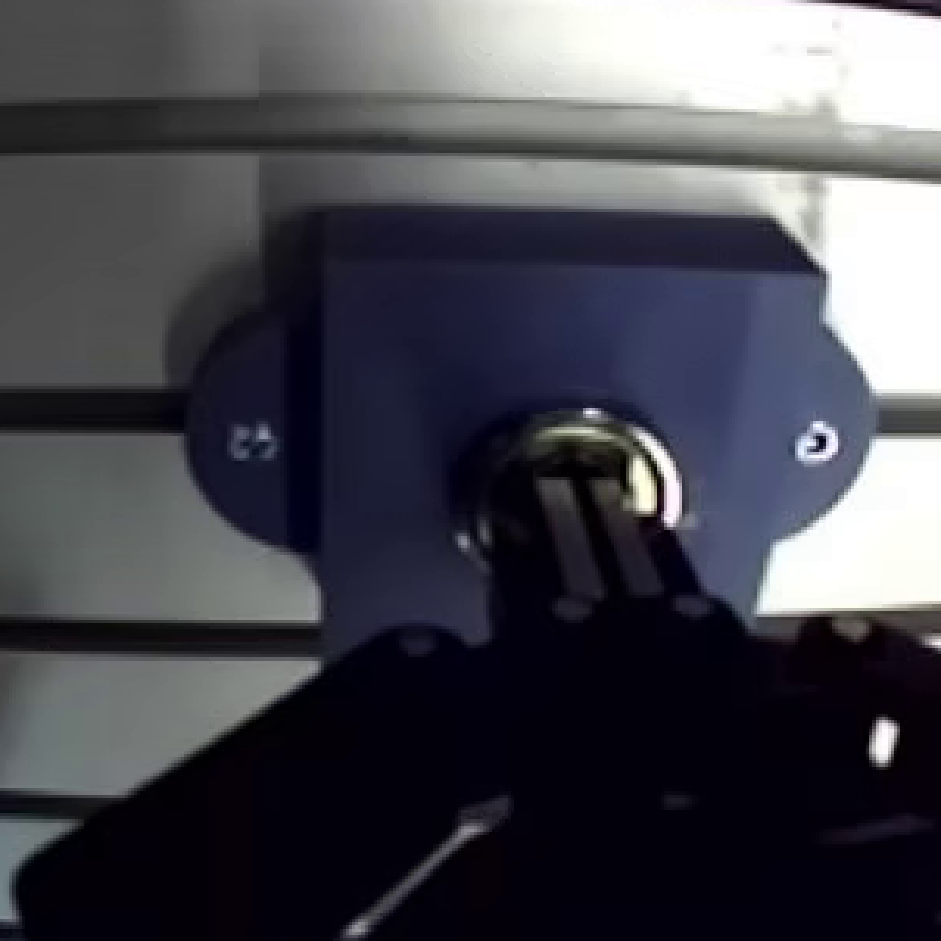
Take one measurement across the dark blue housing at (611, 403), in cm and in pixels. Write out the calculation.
Actual size ≈ 11.6 cm
Endpoints: (184, 445), (864, 379)
Apparent size = √((864 - 184)² + (445 - 379)²) = 683 px
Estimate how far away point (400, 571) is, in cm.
18.7
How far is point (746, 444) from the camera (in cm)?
17.9
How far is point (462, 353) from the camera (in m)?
0.171
